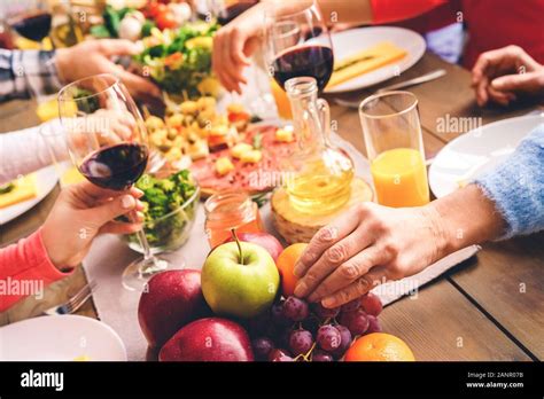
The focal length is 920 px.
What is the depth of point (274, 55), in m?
1.201
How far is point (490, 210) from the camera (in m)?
0.931
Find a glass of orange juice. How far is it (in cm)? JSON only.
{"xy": [395, 148], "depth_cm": 108.1}
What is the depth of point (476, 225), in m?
0.932
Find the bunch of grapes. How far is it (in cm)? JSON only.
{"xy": [312, 329], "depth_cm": 86.8}
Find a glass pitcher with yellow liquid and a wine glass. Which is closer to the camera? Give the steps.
Glass pitcher with yellow liquid: at (315, 154), depth: about 111.1 cm
Wine glass: at (109, 149), depth: about 100.9 cm
Comparison: 100.9 < 111.1
Answer: wine glass
